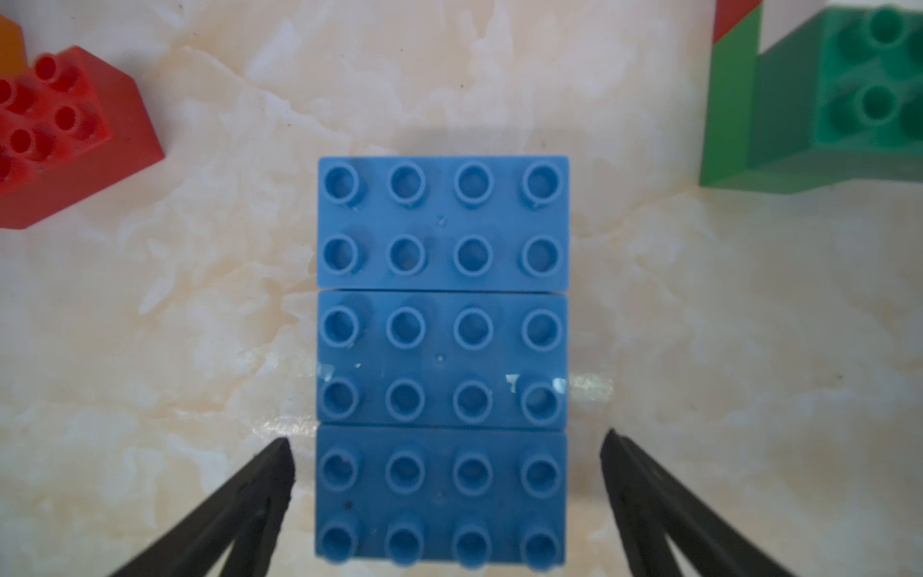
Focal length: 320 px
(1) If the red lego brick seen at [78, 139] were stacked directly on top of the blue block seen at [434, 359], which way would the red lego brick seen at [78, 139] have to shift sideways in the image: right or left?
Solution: right
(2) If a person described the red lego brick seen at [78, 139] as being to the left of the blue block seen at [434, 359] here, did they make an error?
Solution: no
